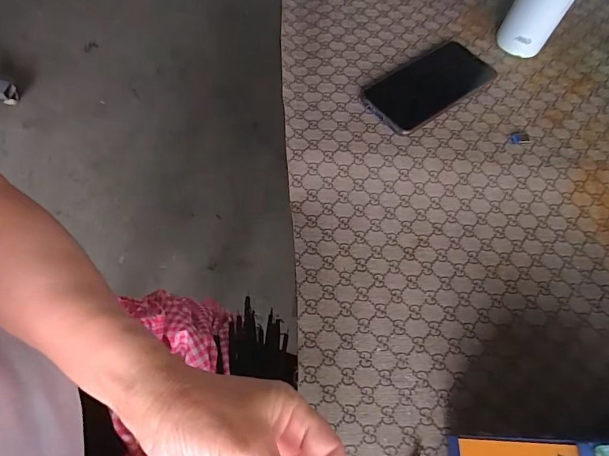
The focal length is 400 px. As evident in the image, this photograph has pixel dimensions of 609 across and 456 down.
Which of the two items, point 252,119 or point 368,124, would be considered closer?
point 368,124

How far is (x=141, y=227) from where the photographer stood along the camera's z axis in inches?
43.88

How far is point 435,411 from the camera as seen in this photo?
0.320 meters

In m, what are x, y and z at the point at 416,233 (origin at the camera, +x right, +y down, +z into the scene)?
(0.108, 0.005, 0.383)

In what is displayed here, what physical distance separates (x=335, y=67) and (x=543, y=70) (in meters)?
0.251

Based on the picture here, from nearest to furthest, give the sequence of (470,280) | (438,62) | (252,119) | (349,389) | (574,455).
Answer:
(574,455), (349,389), (470,280), (438,62), (252,119)

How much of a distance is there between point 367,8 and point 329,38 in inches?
2.93

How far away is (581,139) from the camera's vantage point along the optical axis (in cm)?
43.2

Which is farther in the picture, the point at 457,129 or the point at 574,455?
the point at 457,129

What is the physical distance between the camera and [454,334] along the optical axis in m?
0.346

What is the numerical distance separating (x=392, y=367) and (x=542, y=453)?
11.5cm

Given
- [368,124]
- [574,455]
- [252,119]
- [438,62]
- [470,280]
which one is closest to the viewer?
[574,455]

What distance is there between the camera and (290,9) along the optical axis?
0.499 meters

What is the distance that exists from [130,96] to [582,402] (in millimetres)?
1347

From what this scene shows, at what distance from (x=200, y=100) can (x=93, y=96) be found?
13.30 inches

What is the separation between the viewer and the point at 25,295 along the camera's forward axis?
0.737 ft

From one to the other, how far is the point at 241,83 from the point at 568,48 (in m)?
0.964

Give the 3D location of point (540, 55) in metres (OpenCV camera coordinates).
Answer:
(0.286, -0.210, 0.482)

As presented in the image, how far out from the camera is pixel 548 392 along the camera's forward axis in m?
0.331

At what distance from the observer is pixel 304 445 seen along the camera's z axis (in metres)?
0.215

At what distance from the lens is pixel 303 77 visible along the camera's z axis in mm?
446

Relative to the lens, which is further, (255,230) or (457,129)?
(255,230)

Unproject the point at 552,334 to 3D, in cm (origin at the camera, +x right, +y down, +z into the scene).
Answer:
(21.7, 9.3, 34.8)
